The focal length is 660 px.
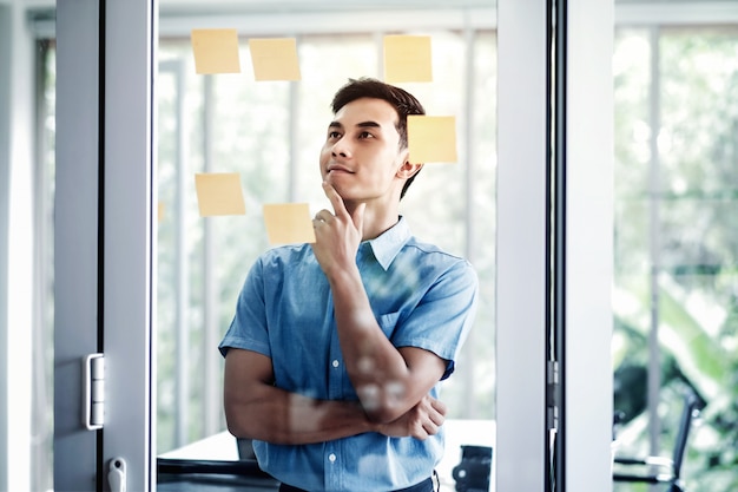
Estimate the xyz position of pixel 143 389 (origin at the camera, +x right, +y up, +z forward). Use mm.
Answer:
(-435, -277, 1270)

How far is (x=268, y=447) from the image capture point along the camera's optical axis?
1.21 metres

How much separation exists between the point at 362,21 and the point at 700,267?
2.33 meters

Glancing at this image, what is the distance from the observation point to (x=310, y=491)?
1193 millimetres

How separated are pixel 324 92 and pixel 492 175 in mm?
343

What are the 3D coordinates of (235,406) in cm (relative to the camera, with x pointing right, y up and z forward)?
(-25, -30, 124)

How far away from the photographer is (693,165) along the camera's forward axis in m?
2.88

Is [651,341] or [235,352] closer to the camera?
[235,352]

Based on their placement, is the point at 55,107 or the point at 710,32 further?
the point at 710,32

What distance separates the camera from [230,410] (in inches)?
48.9

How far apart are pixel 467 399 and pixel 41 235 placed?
2.25 m

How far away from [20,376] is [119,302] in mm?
1653

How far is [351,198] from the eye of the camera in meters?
1.20

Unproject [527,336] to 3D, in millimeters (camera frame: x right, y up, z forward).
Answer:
(284, -163, 1180)

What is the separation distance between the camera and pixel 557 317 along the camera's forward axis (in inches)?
46.6

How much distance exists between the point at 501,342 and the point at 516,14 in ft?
1.92

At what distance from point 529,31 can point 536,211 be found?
32cm

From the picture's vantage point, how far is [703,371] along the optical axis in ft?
9.80

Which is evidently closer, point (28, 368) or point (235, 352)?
point (235, 352)

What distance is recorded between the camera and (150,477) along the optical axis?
1.27 m

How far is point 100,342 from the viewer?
1.28 meters
